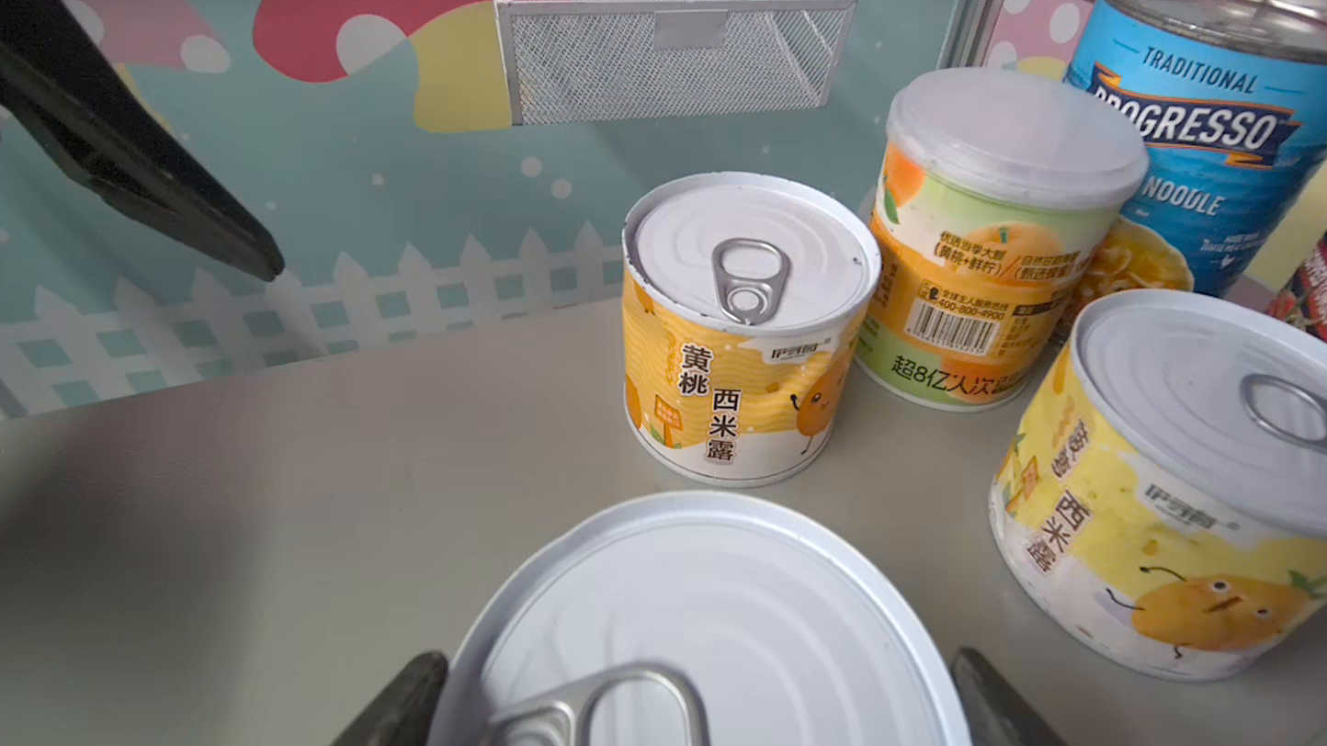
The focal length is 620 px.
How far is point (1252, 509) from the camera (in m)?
0.123
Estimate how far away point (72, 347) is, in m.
0.583
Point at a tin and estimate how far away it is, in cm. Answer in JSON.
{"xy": [1219, 469], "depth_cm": 13.1}
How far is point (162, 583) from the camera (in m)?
0.162
